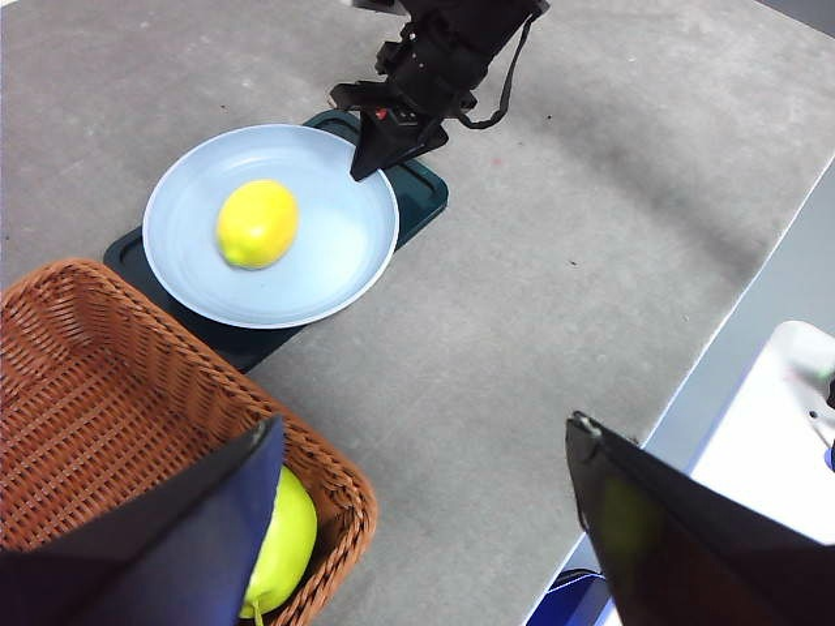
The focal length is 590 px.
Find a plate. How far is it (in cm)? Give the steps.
Position in the image: (337, 257)
Endpoints: (142, 226), (398, 226)
Apparent size = 398 - 142 = 256 px
Real size: about 20.3 cm
Distance = focal length * real size / apparent size = 590 * 20.3 / 256 = 46.8 cm
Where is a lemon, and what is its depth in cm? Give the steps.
Position in the image: (256, 227)
Endpoints: (257, 180), (257, 268)
Apparent size = 268 - 180 = 88 px
Real size: about 6.9 cm
Distance = focal length * real size / apparent size = 590 * 6.9 / 88 = 46.3 cm
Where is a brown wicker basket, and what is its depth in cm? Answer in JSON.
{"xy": [118, 398], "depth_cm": 41.4}
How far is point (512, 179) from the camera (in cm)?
56.9
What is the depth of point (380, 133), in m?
0.48
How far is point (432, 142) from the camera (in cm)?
50.4
